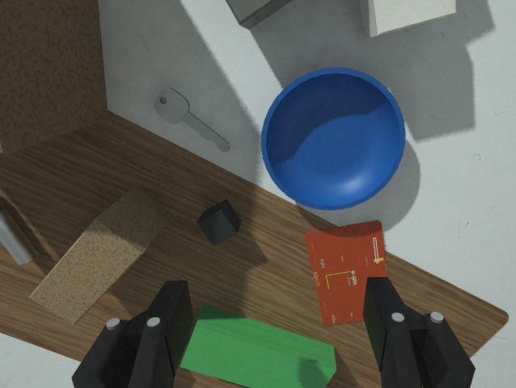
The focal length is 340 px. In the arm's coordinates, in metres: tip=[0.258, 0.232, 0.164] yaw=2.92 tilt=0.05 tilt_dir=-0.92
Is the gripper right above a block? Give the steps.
Block: at (219, 222)
Where the gripper would land: (284, 220)
Error right in the picture: about -0.041 m
Error up in the picture: about 0.007 m
Picture right, in the arm's axes = (cos(yaw), sin(yaw)) = (cos(2.92), sin(2.92)) = (-0.976, 0.220)
Picture up, in the arm's axes = (-sin(yaw), cos(yaw)) = (-0.220, -0.976)
Move = error right * picture right + error up * picture up = -0.041 * (-0.976, 0.220) + 0.007 * (-0.220, -0.976) = (0.038, -0.016) m
New position = tip + move = (0.258, 0.232) + (0.038, -0.016) = (0.296, 0.216) m
Length of the move = sqrt(0.038^2 + (-0.016)^2) = 0.041 m
Lined up (within 0.02 m)? 0.041 >= 0.02, so no
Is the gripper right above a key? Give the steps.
Key: at (181, 112)
Where the gripper would land: (284, 220)
Error right in the picture: about -0.061 m
Error up in the picture: about 0.072 m
Picture right, in the arm's axes = (cos(yaw), sin(yaw)) = (cos(2.92), sin(2.92)) = (-0.976, 0.220)
Picture up, in the arm's axes = (-sin(yaw), cos(yaw)) = (-0.220, -0.976)
Move = error right * picture right + error up * picture up = -0.061 * (-0.976, 0.220) + 0.072 * (-0.220, -0.976) = (0.044, -0.084) m
New position = tip + move = (0.258, 0.232) + (0.044, -0.084) = (0.302, 0.148) m
Length of the move = sqrt(0.044^2 + (-0.084)^2) = 0.095 m
Lined up (within 0.02 m)? 0.095 >= 0.02, so no
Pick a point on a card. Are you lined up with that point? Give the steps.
Card: at (345, 267)
Where the gripper would land: (284, 220)
Error right in the picture: about 0.044 m
Error up in the picture: about -0.038 m
Picture right, in the arm's axes = (cos(yaw), sin(yaw)) = (cos(2.92), sin(2.92)) = (-0.976, 0.220)
Picture up, in the arm's axes = (-sin(yaw), cos(yaw)) = (-0.220, -0.976)
Move = error right * picture right + error up * picture up = 0.044 * (-0.976, 0.220) + (-0.038) * (-0.220, -0.976) = (-0.035, 0.047) m
New position = tip + move = (0.258, 0.232) + (-0.035, 0.047) = (0.223, 0.279) m
Length of the move = sqrt((-0.035)^2 + 0.047^2) = 0.059 m
Lined up (within 0.02 m)? 0.059 >= 0.02, so no
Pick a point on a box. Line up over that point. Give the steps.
Box: at (101, 255)
Where the gripper would land: (284, 220)
Error right in the picture: about -0.101 m
Error up in the picture: about 0.003 m
Picture right, in the arm's axes = (cos(yaw), sin(yaw)) = (cos(2.92), sin(2.92)) = (-0.976, 0.220)
Picture up, in the arm's axes = (-sin(yaw), cos(yaw)) = (-0.220, -0.976)
Move = error right * picture right + error up * picture up = -0.101 * (-0.976, 0.220) + 0.003 * (-0.220, -0.976) = (0.098, -0.025) m
New position = tip + move = (0.258, 0.232) + (0.098, -0.025) = (0.356, 0.207) m
Length of the move = sqrt(0.098^2 + (-0.025)^2) = 0.101 m
Lined up already (within 0.02 m)? 0.101 >= 0.02, so no
